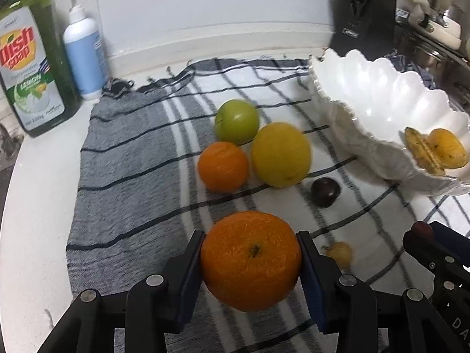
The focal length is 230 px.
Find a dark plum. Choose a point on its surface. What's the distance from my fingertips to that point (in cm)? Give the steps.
Where the fingertips would meet: at (250, 238), depth ≈ 13.1 cm
Dark plum: at (325, 189), depth ≈ 20.0 cm
Ahead = object depth − fingertip depth = 20.0 − 13.1 = 6.9 cm
Right of the fingertips ≈ 6.6 cm
Down from the fingertips ≈ -2.4 cm
Straight-line distance = √(ahead² + right² + down²) = √(6.9² + 6.6² + (-2.4)²) = 9.8 cm
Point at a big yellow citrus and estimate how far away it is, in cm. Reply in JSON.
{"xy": [281, 154], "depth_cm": 18.8}
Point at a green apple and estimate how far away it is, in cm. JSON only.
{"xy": [237, 121], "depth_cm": 22.4}
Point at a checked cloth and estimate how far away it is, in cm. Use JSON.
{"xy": [132, 207], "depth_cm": 19.1}
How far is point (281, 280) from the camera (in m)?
0.09
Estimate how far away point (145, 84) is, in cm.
33.7
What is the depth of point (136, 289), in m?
0.07
